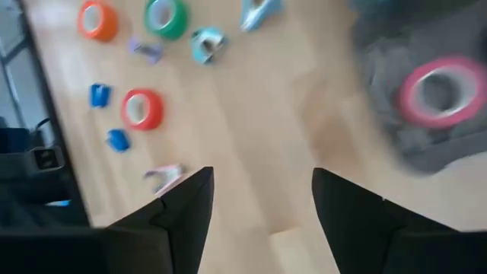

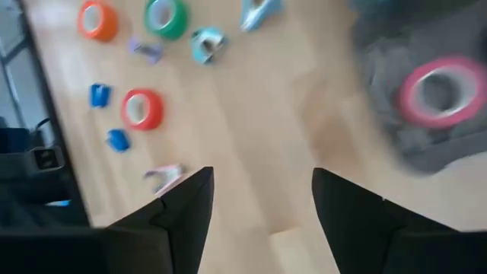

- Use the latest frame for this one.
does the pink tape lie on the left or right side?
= right
